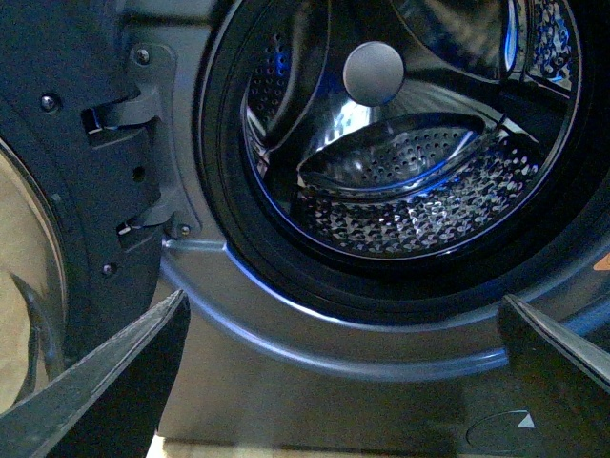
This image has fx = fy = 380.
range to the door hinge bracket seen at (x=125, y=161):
25.2 centimeters
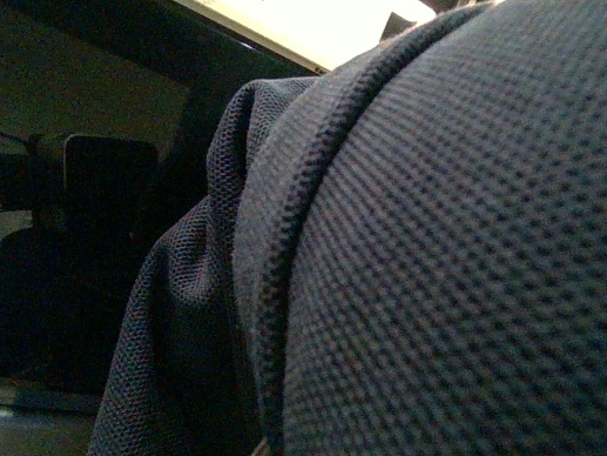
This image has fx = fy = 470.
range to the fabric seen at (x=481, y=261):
4.5 centimeters
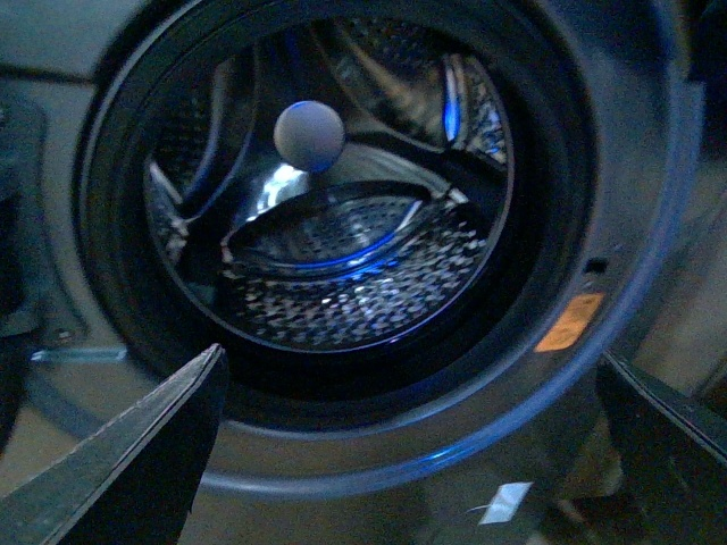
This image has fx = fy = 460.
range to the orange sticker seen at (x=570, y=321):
37.2 centimeters
